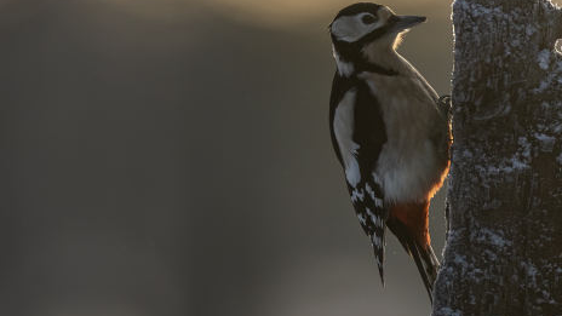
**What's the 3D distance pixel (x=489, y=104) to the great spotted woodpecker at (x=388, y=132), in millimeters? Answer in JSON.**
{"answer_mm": 234}

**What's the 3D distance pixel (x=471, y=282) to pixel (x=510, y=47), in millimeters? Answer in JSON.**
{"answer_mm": 120}

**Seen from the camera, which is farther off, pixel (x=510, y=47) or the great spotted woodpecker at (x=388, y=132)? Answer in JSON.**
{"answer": "great spotted woodpecker at (x=388, y=132)"}

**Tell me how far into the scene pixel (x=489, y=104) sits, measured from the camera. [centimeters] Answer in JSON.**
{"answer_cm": 61.9}

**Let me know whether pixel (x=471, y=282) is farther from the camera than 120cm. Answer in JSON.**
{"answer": false}

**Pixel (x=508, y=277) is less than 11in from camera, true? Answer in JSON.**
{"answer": false}

